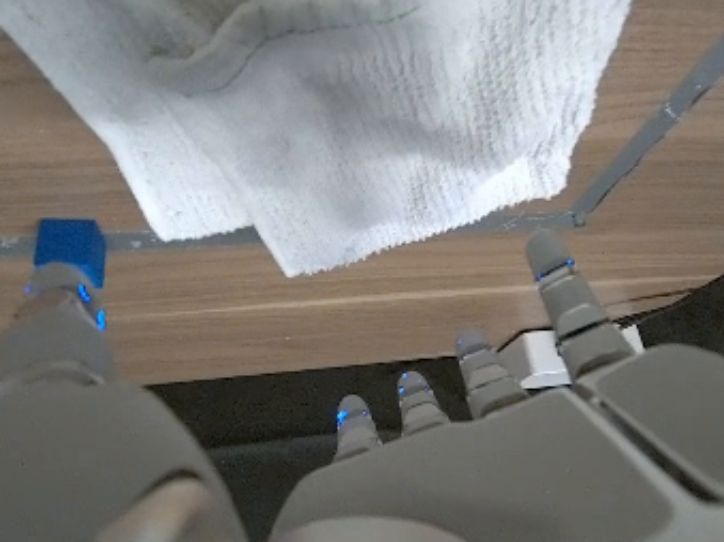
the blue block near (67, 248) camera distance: 25 centimeters
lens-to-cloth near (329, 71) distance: 20 centimeters
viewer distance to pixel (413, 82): 21 centimeters
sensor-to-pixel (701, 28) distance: 21 centimeters
